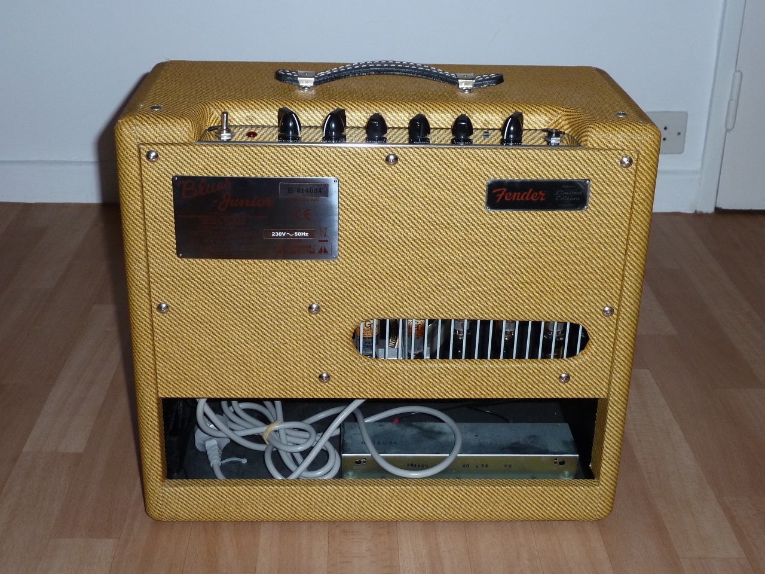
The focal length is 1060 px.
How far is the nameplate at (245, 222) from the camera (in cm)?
89.9
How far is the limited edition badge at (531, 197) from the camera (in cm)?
89.8
